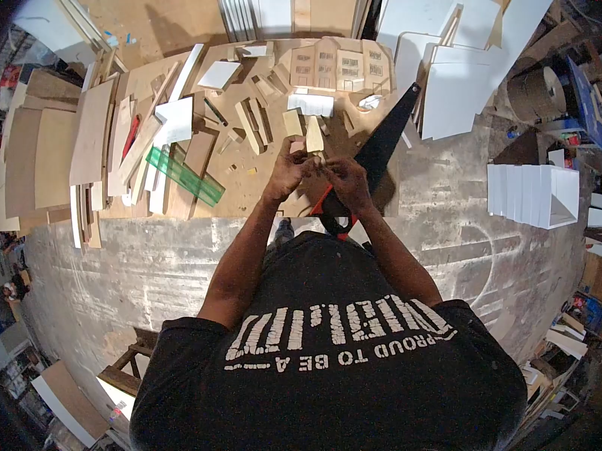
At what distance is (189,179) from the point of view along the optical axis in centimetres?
57.5

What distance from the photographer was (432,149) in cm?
133.6

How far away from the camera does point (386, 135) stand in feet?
1.88

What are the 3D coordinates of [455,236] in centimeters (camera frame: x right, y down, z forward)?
(116.2, 8.9, 146.4)

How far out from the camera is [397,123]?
56.5 centimetres

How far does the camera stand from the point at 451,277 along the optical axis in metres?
1.52

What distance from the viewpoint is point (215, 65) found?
19.94 inches

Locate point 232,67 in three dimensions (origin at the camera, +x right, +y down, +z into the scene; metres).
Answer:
(-0.185, -0.416, 0.487)

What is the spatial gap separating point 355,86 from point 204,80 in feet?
1.38

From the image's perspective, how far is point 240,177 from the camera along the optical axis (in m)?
0.60

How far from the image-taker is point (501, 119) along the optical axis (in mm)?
1238

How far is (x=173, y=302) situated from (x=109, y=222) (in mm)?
947

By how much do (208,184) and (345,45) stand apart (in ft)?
1.87

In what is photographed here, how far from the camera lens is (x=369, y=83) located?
20.75 inches

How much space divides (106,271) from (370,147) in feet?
8.09

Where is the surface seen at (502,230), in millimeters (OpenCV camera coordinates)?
(1828, 58, 1508)

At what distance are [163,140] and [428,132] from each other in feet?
4.83

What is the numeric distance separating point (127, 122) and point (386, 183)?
2.695 feet
